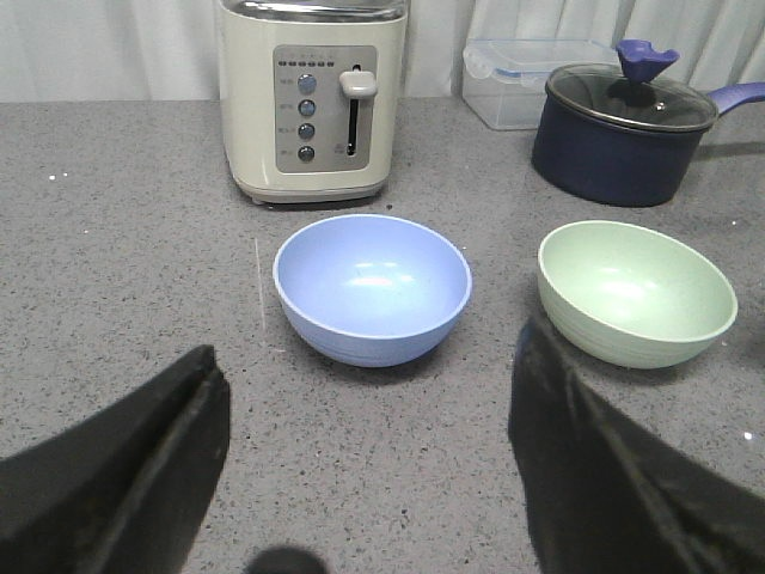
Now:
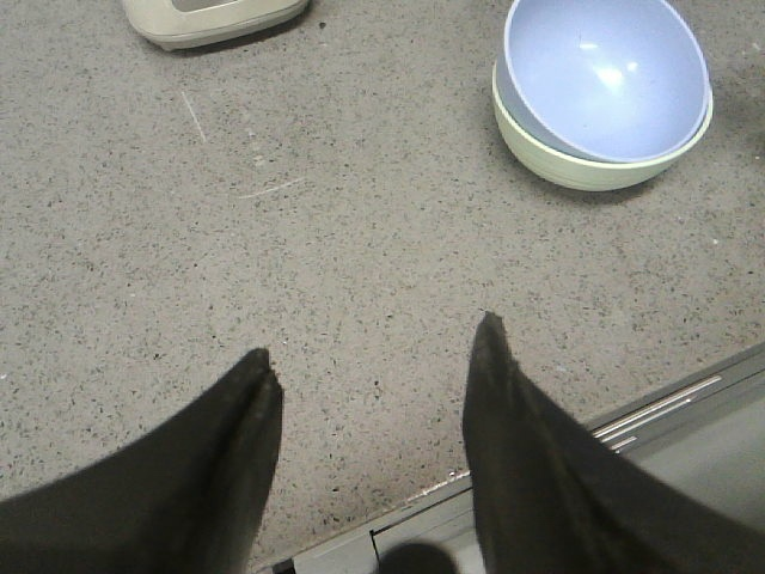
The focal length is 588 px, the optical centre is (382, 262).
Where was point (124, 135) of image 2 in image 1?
[205, 258]
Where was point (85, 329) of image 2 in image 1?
hidden
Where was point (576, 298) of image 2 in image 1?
hidden
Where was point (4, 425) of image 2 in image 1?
hidden
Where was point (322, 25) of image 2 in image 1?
[389, 207]
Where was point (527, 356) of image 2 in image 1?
hidden
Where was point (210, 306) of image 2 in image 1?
[251, 409]
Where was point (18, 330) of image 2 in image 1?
[63, 399]
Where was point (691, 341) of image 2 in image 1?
hidden
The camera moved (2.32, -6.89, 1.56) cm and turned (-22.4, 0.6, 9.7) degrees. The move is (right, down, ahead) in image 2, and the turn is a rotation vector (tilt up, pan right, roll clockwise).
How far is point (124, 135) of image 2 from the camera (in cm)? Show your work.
In image 1: (205, 258)
Lens distortion: small
Without the rotation = (205, 258) rotated by (22.4, -0.6, -9.7) degrees = (166, 50)
Parallax in y = 50 - 135 = -85 px
Pixels from centre = 50 - 262 = -212 px
Depth = (focal length * move down - pixels from centre * move ahead) / parallax = (588 * (-6.89) - (-212) * 1.56) / (-85) = (-4051.32 - (-330.72)) / (-85) = -3720.6 / (-85) = 43.8 cm
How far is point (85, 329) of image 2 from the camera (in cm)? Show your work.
In image 1: hidden, so can't triangulate
Depth: about 35.3 cm
